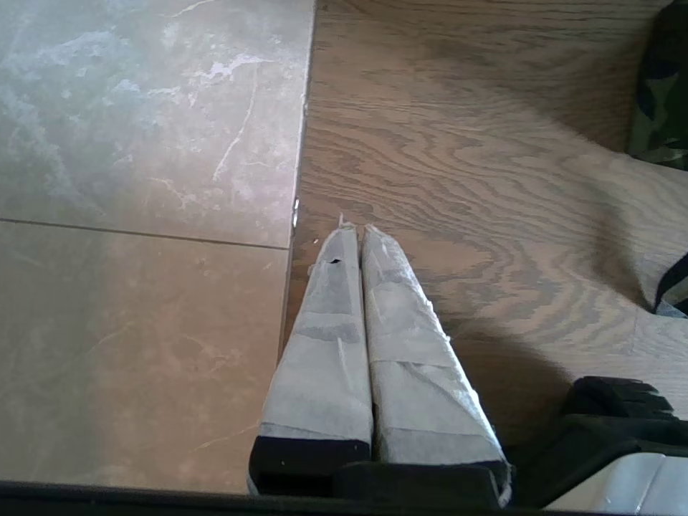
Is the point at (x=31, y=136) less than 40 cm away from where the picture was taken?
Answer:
Nope
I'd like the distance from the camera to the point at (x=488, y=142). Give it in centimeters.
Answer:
Around 59.6 cm.
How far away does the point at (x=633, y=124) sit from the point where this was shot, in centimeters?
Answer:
It's about 59.4 cm away.
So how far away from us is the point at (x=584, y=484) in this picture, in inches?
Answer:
Depth: 13.6 in.
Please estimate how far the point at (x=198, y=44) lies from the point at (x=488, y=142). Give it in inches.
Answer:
I get 15.3 in.
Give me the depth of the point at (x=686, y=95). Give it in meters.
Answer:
Maybe 0.515 m.
